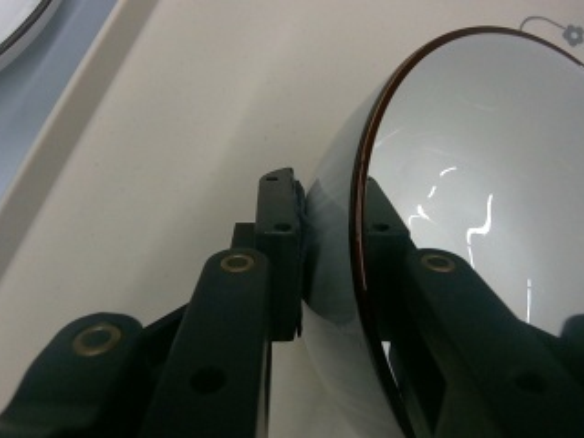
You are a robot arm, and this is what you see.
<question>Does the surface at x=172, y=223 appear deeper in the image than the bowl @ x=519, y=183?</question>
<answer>Yep</answer>
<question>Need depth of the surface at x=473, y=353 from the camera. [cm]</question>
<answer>5.2 cm</answer>
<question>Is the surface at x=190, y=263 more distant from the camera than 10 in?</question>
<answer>Nope</answer>
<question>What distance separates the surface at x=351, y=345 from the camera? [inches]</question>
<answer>3.0 in</answer>
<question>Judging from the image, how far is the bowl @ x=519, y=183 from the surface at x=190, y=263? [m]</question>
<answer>0.115 m</answer>
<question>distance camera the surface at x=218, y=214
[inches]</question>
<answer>6.0 in</answer>
